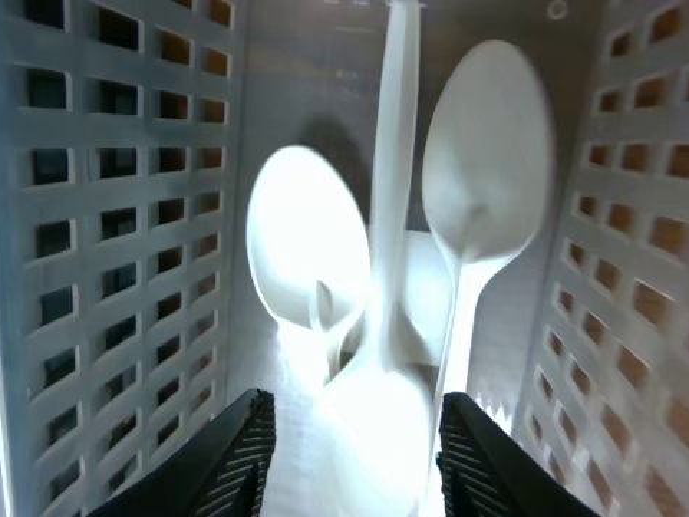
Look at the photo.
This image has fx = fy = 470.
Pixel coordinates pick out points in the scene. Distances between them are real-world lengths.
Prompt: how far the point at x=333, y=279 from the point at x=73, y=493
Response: 0.084 metres or so.

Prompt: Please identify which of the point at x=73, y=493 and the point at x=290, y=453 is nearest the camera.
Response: The closer one is the point at x=73, y=493.

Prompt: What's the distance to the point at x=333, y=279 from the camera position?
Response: It's roughly 0.145 metres from the lens.

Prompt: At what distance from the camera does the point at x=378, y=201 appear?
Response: Estimated at 0.144 metres.

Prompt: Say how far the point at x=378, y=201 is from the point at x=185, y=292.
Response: Best guess: 0.064 metres.

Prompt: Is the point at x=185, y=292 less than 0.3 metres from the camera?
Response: yes

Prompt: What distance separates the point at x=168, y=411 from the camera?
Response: Estimated at 0.140 metres.

